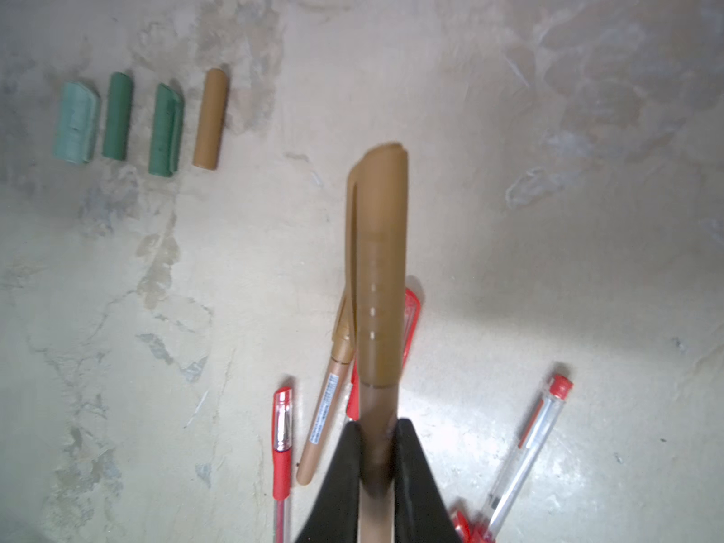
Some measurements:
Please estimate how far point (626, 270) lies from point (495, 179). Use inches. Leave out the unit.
2.6
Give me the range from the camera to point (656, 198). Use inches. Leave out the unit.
4.8
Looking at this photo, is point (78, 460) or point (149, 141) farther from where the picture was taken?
point (78, 460)
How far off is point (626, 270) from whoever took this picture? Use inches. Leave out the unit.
5.0
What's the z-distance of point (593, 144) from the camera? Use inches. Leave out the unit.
5.1
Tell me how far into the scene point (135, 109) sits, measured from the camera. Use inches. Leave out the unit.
9.5
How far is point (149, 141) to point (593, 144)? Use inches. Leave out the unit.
11.2
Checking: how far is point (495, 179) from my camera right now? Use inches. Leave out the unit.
5.7
